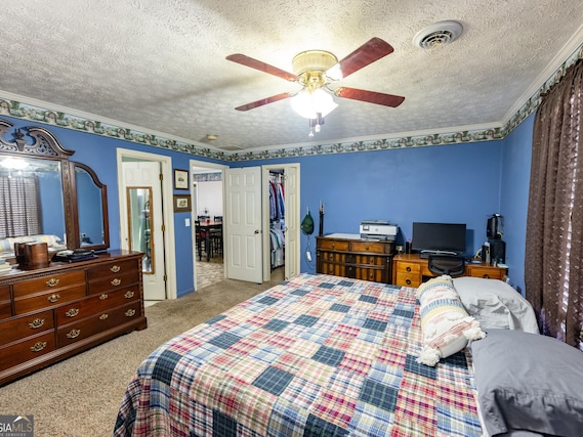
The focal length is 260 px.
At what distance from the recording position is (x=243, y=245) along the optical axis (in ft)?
15.7

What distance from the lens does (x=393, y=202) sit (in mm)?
3784

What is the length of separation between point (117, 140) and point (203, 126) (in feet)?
3.36

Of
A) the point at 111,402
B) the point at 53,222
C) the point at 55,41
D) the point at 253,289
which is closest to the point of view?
the point at 55,41

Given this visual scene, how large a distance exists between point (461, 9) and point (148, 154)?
3533 mm

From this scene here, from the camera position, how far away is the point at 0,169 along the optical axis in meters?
2.35

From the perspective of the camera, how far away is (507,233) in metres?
2.75

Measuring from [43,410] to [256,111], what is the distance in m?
2.89

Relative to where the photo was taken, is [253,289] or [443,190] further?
[253,289]

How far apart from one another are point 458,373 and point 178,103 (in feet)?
9.47

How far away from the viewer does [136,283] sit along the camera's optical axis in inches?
119

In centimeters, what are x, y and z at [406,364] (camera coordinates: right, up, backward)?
(56, -72, -129)

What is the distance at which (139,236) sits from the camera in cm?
397

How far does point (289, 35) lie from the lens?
1478 millimetres

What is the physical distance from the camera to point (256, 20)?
136 cm

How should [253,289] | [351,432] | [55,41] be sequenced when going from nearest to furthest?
1. [351,432]
2. [55,41]
3. [253,289]

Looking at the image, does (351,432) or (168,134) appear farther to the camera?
(168,134)

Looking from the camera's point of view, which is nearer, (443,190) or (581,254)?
(581,254)

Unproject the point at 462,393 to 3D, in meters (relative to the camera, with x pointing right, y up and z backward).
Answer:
(0.71, -0.73, -1.09)

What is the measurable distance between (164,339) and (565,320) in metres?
3.28

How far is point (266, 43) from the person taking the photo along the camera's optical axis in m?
1.56

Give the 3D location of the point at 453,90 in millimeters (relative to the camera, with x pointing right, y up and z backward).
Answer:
(1363, 1075, -2200)

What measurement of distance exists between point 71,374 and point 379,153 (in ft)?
13.6
